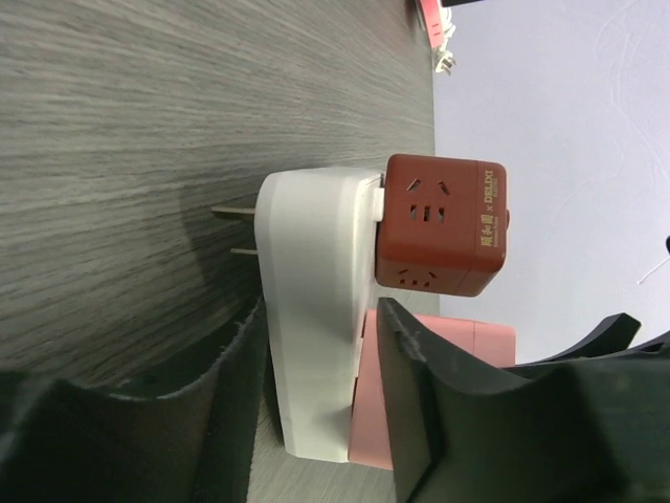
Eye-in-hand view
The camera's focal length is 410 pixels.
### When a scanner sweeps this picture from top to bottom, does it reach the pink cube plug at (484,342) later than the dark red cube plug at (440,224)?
yes

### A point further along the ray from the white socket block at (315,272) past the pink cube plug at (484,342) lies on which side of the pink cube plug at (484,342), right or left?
right

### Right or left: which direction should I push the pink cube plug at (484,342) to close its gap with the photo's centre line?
left

